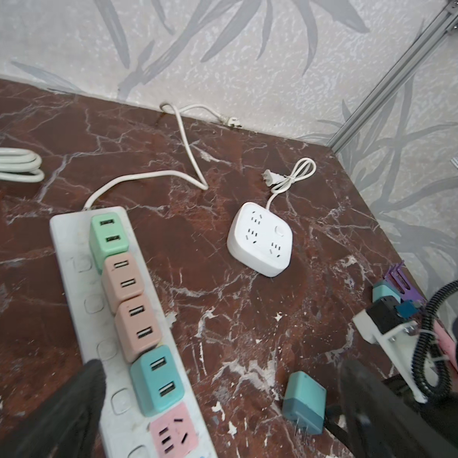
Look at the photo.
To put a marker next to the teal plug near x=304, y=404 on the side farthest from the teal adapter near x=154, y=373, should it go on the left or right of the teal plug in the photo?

right

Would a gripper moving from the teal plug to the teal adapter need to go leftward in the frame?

yes

